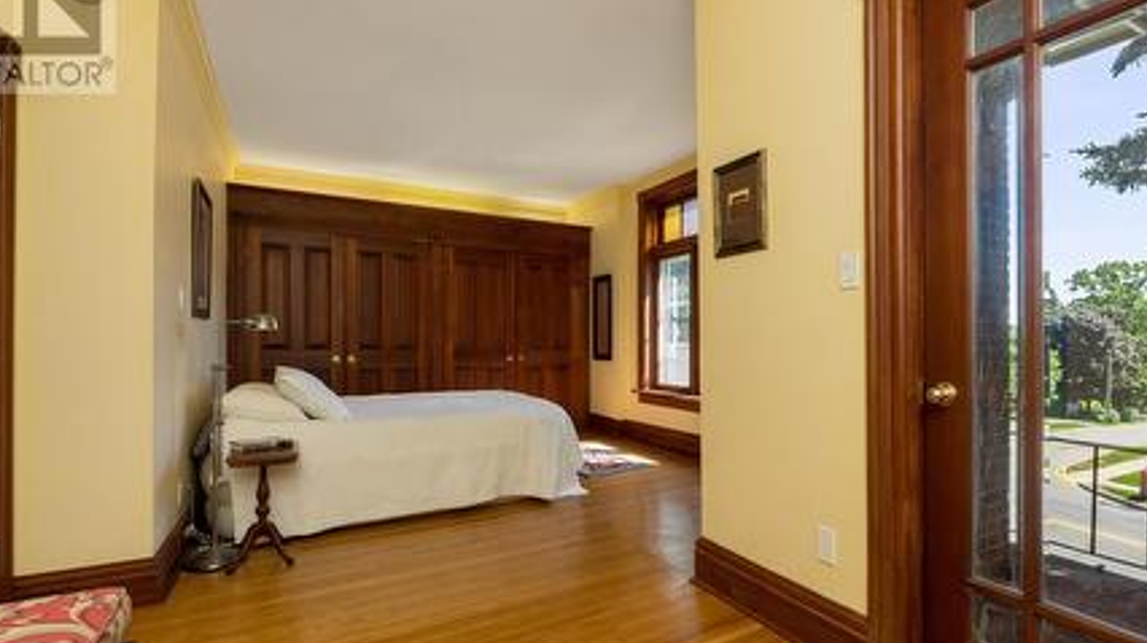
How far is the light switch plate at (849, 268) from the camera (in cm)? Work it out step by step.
Opposite edges: (851, 251), (850, 290)
True size ≈ 12.3 cm
Apparent size = sqrt((851 - 850)^2 + (290 - 251)^2) = 39 px
Focal length ≈ 600 px
Distance = focal length * true size / apparent size = 600 * 12.3 / 39 = 189.2 cm
